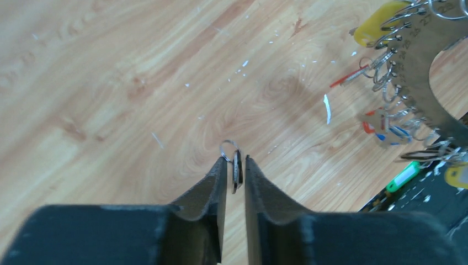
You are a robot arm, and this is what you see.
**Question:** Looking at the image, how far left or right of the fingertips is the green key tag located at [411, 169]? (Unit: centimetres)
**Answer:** right by 20.4cm

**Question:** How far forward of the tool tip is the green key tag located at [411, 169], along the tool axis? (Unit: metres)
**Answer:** 0.062m

